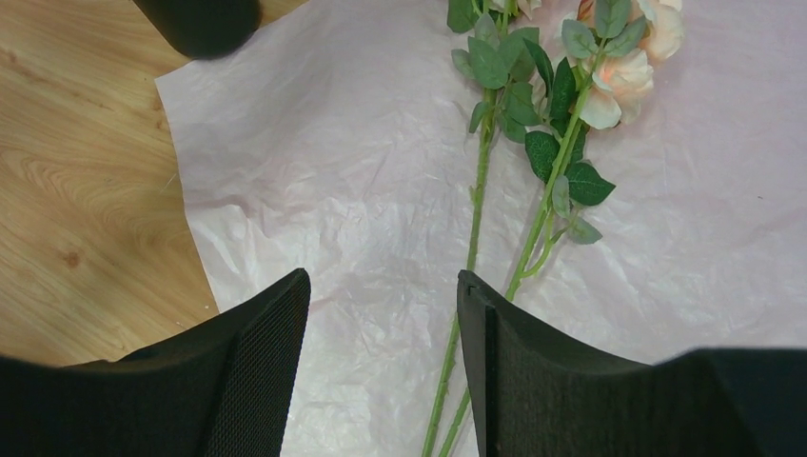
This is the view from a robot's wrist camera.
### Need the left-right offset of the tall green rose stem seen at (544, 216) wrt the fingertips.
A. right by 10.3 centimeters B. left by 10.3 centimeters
A

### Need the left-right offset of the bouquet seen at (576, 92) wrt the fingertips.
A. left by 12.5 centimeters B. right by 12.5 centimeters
B

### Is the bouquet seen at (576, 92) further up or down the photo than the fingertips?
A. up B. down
A

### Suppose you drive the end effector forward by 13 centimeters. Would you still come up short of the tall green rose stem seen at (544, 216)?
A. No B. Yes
A

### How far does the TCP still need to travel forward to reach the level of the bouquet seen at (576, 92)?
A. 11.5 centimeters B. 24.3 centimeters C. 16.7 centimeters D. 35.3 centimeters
C

